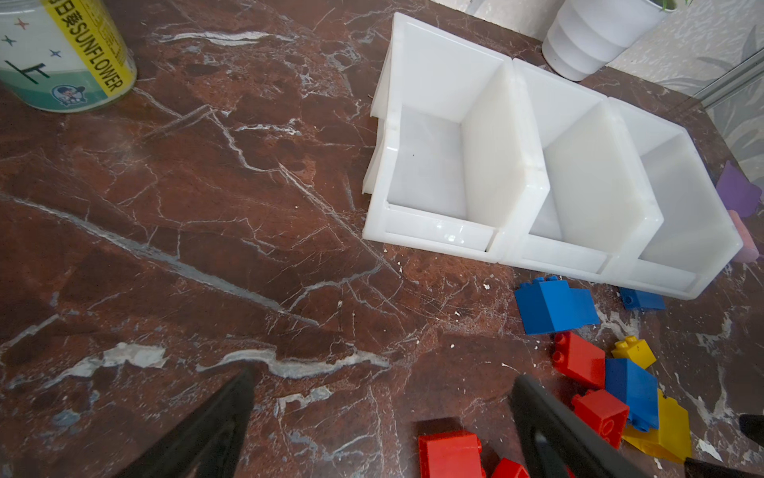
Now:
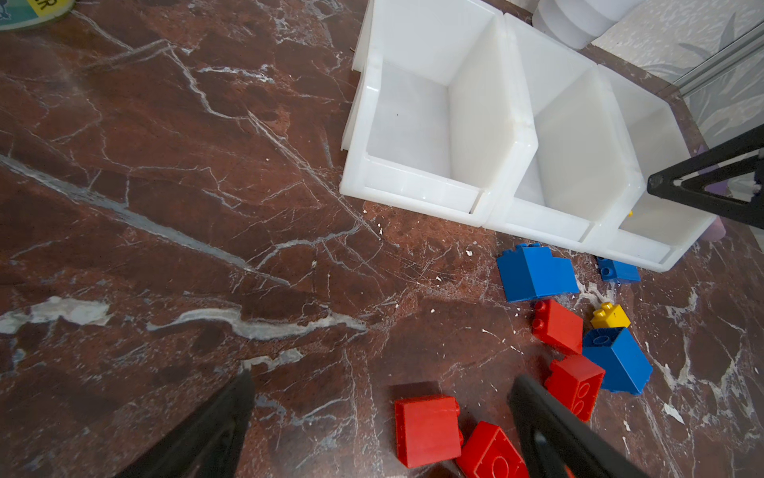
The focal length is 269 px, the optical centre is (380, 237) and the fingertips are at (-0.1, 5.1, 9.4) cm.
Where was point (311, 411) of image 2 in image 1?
[340, 446]
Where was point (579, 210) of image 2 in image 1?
[596, 241]
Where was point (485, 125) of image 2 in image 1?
[498, 166]
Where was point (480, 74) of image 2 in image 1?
[491, 116]
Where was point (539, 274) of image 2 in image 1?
[556, 309]
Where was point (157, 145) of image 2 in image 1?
[203, 201]
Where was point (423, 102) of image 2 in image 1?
[438, 140]
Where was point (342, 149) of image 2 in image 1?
[363, 193]
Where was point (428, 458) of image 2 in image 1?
out of view
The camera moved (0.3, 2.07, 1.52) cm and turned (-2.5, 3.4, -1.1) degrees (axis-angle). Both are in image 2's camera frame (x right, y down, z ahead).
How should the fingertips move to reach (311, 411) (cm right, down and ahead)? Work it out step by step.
In image 1: (340, 446)
Lens distortion: small, but non-square pixels can throw off triangulation
Depth by eye ≈ 16.4 cm
Right of the camera ≈ -4.2 cm
Down from the camera ≈ 9.9 cm
Offset = (right, down, depth) − fingertips = (-4.2, 9.9, 16.4) − (-0.1, 5.1, 9.4) = (-4.1, 4.8, 7.0) cm
Between the fingers? no
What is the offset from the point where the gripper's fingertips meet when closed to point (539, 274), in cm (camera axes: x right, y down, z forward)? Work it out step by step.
In image 1: (556, 309)
Lens distortion: small, but non-square pixels can throw off triangulation
Depth by eye ≈ 22.3 cm
Right of the camera ≈ 13.2 cm
Down from the camera ≈ 2.9 cm
Offset = (right, down, depth) − fingertips = (13.2, 2.9, 22.3) − (-0.1, 5.1, 9.4) = (13.3, -2.2, 12.9) cm
Between the fingers? no
